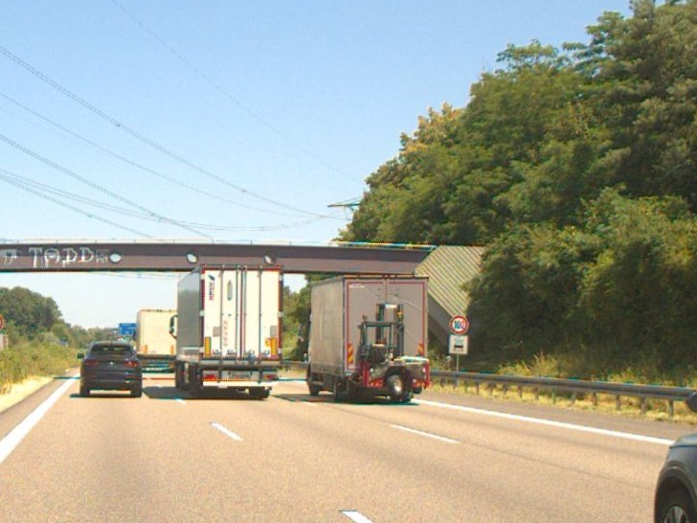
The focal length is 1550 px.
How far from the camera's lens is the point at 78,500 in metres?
15.3

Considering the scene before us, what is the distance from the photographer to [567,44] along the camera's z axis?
81.0m

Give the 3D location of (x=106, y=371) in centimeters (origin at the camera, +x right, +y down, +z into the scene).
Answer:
(-735, 320, 4675)

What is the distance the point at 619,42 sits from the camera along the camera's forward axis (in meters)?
81.2

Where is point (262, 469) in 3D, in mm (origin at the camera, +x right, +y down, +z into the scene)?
(-1070, 2509, 19472)

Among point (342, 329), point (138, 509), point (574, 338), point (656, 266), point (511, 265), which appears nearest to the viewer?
point (138, 509)

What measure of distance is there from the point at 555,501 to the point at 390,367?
2874 cm

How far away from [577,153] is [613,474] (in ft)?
160

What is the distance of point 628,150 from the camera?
63613 millimetres

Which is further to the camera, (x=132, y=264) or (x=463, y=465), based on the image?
(x=132, y=264)

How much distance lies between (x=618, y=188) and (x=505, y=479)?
43533 millimetres

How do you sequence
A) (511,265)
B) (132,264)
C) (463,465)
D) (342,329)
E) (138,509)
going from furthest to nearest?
(132,264), (511,265), (342,329), (463,465), (138,509)

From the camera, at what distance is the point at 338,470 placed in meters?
19.7

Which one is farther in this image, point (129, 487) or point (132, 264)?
point (132, 264)

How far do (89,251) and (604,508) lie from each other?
65079mm

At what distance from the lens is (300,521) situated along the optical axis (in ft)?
44.9

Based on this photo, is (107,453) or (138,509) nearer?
(138,509)

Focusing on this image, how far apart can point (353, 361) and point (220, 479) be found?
1107 inches

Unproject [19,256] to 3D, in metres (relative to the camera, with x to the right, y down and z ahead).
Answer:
(-16.79, -0.30, 78.06)

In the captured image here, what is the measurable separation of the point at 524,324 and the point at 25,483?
55.9 meters

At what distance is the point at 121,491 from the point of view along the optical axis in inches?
635

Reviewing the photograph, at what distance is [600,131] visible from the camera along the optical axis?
7680 cm

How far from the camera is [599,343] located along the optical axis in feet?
185
